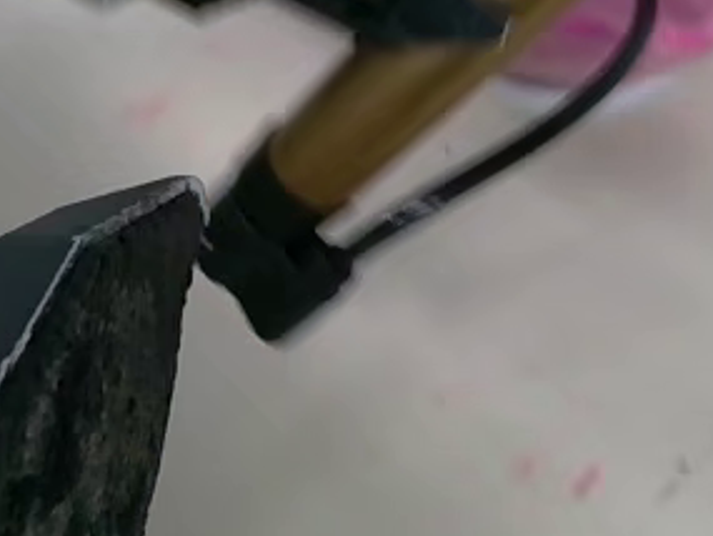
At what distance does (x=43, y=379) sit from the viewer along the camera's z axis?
70 millimetres

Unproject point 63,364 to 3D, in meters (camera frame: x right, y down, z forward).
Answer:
(-0.021, 0.007, 0.073)

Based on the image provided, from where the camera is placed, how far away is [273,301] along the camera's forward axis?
274 millimetres

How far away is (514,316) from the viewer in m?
0.339

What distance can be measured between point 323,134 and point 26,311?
18.1 cm

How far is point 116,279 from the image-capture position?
8.1 cm

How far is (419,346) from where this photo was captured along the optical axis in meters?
0.338

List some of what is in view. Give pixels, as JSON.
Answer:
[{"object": "thin black hose", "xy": [506, 141]}]

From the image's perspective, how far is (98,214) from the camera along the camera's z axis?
0.277ft

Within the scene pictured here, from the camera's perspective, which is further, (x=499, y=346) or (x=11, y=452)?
(x=499, y=346)

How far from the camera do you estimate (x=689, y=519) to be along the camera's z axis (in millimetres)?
299

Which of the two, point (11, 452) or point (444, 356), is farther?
point (444, 356)

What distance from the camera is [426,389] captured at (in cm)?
33.0

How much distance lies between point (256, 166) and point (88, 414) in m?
0.187

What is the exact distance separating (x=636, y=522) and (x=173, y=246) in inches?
9.52

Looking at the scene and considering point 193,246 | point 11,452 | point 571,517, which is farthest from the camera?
point 571,517

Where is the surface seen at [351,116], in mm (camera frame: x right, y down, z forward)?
(-1, -37, 241)

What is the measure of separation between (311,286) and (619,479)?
118 mm
